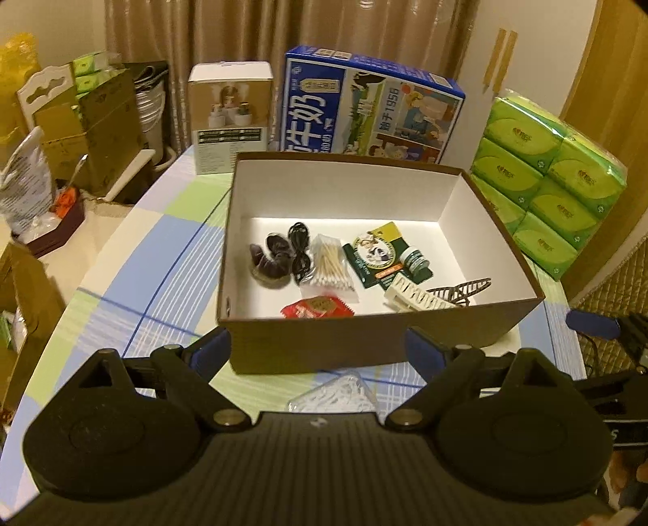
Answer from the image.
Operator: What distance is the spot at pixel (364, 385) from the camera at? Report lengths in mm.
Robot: 283 millimeters.
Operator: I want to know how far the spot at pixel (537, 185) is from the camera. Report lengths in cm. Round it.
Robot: 40 centimeters.
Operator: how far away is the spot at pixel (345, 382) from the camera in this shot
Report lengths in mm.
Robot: 285 millimeters.
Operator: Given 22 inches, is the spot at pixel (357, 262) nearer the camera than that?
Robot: Yes.
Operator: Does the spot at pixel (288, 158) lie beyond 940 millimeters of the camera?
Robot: No.
